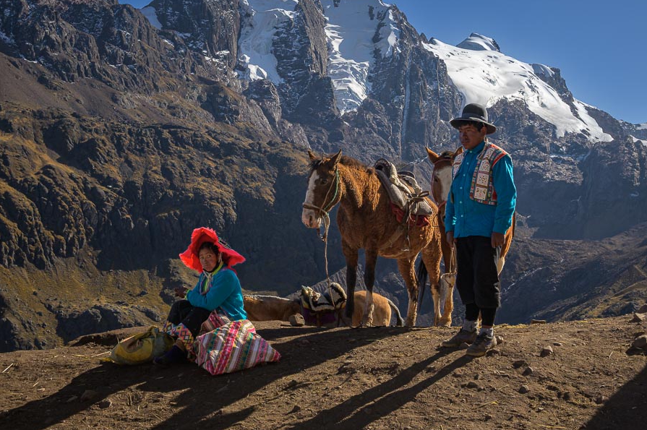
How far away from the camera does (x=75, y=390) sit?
26.9 ft

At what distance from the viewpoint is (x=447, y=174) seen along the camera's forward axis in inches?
501

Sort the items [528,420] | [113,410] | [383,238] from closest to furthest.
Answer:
[528,420]
[113,410]
[383,238]

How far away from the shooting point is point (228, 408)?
7191 mm

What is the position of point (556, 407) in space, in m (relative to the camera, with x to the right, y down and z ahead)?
(2.49, 2.06, 6.50)

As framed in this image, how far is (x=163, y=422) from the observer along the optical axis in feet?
22.9

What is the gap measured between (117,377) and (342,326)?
4.51 metres

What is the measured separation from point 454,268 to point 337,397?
5.32m

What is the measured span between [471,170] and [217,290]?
12.9 feet

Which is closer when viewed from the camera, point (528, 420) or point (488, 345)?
point (528, 420)

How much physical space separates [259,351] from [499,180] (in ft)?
13.1

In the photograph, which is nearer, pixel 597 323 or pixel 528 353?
pixel 528 353

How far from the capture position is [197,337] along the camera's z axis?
8591mm

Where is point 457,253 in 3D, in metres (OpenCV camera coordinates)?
(1.81, 0.52, 8.18)

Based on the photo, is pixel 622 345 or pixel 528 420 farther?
pixel 622 345

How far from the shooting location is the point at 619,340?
8.13 meters

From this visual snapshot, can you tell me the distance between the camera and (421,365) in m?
7.85

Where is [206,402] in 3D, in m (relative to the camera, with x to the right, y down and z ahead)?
(-1.39, 2.24, 7.46)

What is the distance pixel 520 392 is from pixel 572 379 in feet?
2.40

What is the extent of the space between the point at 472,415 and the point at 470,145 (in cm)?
346

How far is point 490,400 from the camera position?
6754 mm

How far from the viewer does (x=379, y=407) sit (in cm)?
676

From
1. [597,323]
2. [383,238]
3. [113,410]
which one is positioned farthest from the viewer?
[383,238]
